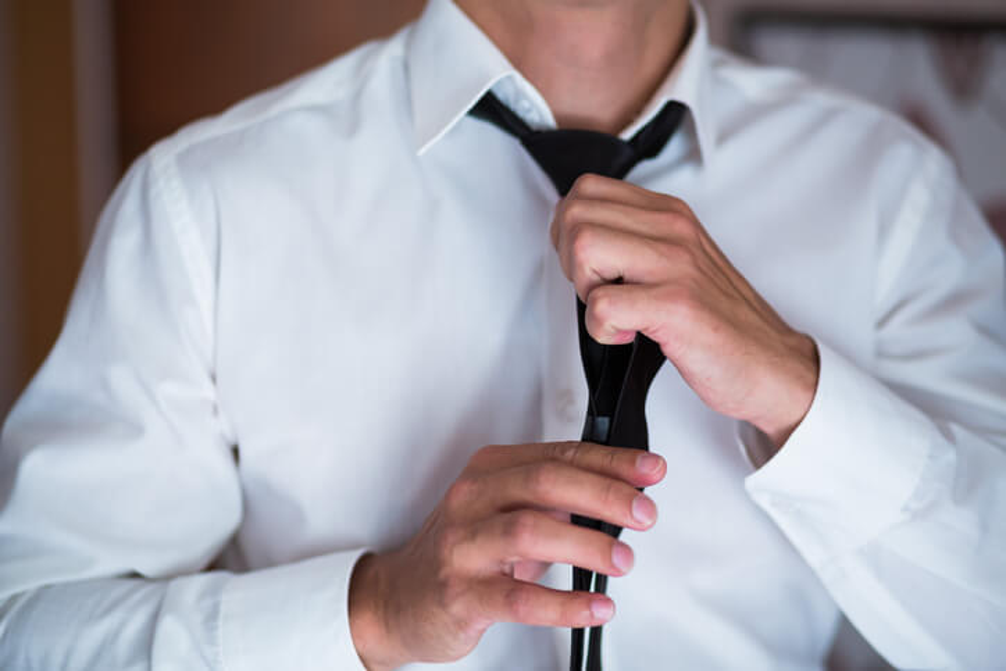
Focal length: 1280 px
Prompt: distance from camera to the shirt cuff seen at (841, 464)? (Unit: cm) Digits only.
Response: 63.3

